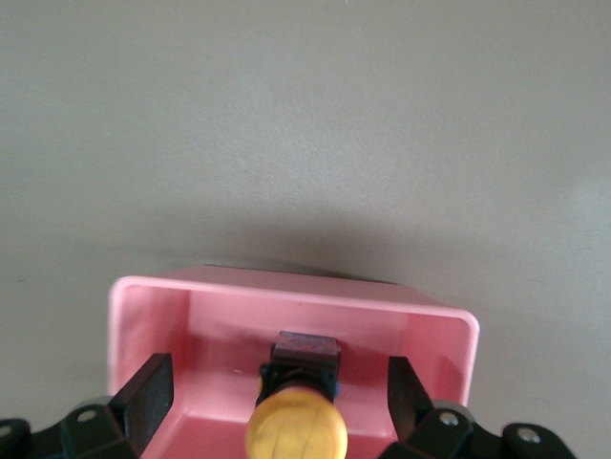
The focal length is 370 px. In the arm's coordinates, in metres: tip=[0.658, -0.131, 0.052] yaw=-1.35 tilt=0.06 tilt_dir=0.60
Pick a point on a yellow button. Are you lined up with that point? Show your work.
Yellow button: pixel (296, 423)
Where the gripper would land: (283, 365)
Offset right in the image ≈ 0.007 m
Offset up in the image ≈ -0.006 m
Image right, in the arm's axes = (cos(yaw), sin(yaw)) = (cos(-1.35), sin(-1.35)) = (0.219, -0.976)
Image up, in the arm's axes = (-sin(yaw), cos(yaw)) = (0.976, 0.219)
Move = offset right × image right + offset up × image up = 0.007 × (0.219, -0.976) + (-0.006) × (0.976, 0.219) = (-0.004, -0.008) m
Target = tip + move = (0.658, -0.131) + (-0.004, -0.008) = (0.654, -0.139) m
Length of the move = √((-0.004)² + (-0.008)²) = 0.009 m
Lined up (within 0.02 m)? 0.009 < 0.02, so yes
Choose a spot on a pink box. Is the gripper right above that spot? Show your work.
Pink box: pixel (215, 316)
Where the gripper would land: (283, 365)
Offset right in the image ≈ -0.043 m
Offset up in the image ≈ 0.008 m
Image right, in the arm's axes = (cos(yaw), sin(yaw)) = (cos(-1.35), sin(-1.35)) = (0.219, -0.976)
Image up, in the arm's axes = (-sin(yaw), cos(yaw)) = (0.976, 0.219)
Move = offset right × image right + offset up × image up = -0.043 × (0.219, -0.976) + 0.008 × (0.976, 0.219) = (-0.002, 0.044) m
Target = tip + move = (0.658, -0.131) + (-0.002, 0.044) = (0.656, -0.087) m
Length of the move = √((-0.002)² + 0.044²) = 0.044 m
Lined up (within 0.02 m)? 0.044 ≥ 0.02, so no
